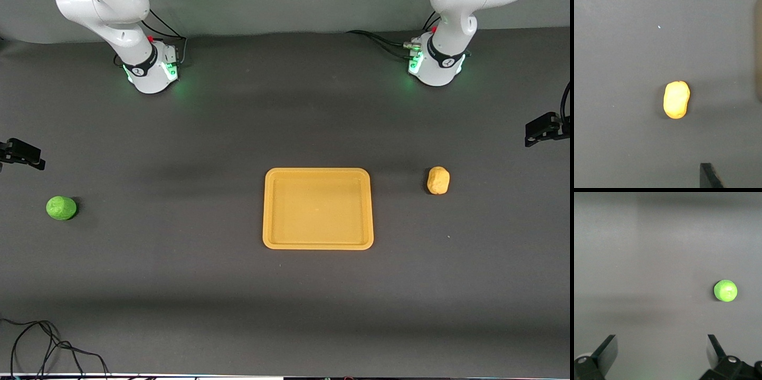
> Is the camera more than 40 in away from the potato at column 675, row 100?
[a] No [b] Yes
[a] No
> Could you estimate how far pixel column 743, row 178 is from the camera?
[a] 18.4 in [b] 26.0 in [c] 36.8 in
[b] 26.0 in
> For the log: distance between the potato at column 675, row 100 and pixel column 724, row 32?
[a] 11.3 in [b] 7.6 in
[b] 7.6 in
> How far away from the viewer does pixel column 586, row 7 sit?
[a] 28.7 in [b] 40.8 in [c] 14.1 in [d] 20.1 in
[d] 20.1 in
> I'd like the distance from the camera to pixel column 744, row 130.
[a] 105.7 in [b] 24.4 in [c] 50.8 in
[b] 24.4 in
